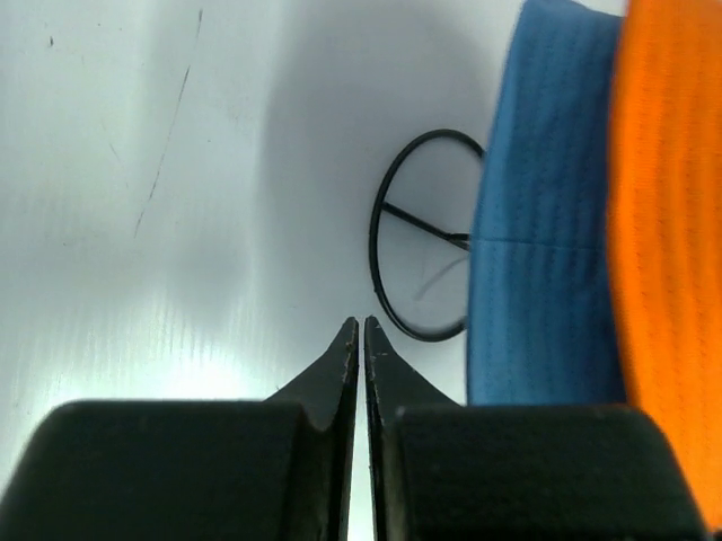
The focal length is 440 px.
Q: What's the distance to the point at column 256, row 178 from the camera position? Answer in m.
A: 0.201 m
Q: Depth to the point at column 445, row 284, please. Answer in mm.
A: 302 mm
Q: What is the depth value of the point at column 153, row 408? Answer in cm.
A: 3.5 cm
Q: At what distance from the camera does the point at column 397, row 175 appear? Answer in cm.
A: 26.0 cm
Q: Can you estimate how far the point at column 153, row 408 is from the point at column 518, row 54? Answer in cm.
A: 13.7 cm
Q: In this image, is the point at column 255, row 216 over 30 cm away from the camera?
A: No
